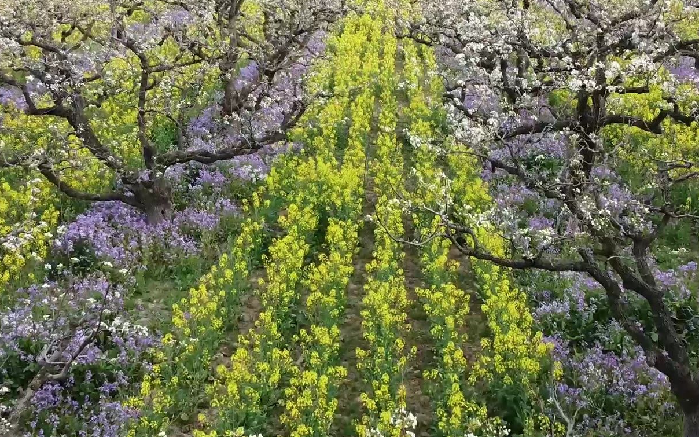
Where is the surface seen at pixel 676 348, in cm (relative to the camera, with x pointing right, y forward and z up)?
(399, 698, -159)

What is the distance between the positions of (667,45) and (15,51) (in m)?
14.2

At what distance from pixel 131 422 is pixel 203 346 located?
5.42ft

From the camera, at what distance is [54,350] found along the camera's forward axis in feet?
26.5

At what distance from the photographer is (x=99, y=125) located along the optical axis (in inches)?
621

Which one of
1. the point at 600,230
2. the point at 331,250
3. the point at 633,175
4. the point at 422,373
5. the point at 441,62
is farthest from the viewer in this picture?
the point at 441,62

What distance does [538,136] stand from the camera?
12.3 m

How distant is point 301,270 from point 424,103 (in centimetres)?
945

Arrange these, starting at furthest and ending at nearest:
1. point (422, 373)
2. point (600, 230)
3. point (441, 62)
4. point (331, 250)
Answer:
1. point (441, 62)
2. point (331, 250)
3. point (422, 373)
4. point (600, 230)

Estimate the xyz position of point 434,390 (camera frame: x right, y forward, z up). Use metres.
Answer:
(1.23, 8.49, -2.48)

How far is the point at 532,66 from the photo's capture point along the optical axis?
48.3 feet

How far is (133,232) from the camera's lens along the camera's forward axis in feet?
37.9

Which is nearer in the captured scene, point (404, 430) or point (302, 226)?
point (404, 430)

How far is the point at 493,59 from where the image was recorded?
14.6 meters

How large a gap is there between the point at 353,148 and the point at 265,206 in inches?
142

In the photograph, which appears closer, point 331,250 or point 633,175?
point 331,250

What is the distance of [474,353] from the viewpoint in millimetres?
9429

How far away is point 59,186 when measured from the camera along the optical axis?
36.6 ft

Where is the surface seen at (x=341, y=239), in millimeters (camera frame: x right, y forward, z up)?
(-135, 11571, -405)

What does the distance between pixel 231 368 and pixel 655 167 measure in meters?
9.35

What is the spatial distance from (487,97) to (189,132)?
24.4 ft

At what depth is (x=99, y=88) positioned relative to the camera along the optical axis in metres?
15.7

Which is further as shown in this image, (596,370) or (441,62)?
(441,62)
